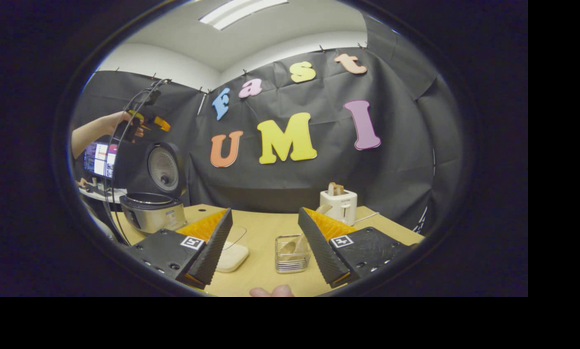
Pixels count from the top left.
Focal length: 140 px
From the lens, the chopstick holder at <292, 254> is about 227 mm away.
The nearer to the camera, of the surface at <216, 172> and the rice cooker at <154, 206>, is the rice cooker at <154, 206>.
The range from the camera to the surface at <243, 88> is 1100 mm.
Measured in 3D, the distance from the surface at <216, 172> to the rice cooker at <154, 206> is 736 mm.
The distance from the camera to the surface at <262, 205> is 828 mm.
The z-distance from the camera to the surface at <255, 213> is 825 mm.
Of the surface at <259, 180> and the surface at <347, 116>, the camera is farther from the surface at <259, 180>.
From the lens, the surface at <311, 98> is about 749 mm away.
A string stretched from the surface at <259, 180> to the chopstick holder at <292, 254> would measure 643 mm.
